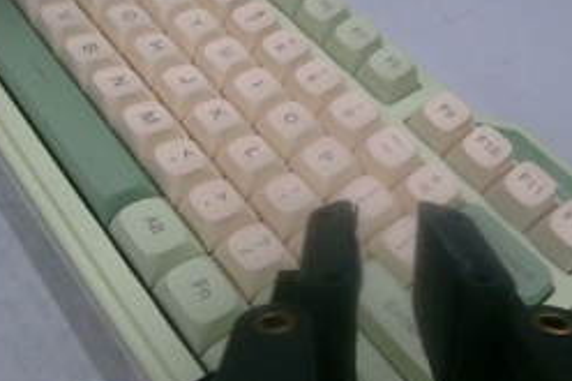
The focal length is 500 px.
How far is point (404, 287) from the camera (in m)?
0.142
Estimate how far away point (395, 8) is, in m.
0.275
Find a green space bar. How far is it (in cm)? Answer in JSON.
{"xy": [107, 176], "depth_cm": 14.2}
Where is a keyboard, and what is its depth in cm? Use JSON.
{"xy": [194, 102], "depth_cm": 16.4}
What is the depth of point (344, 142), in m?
0.167
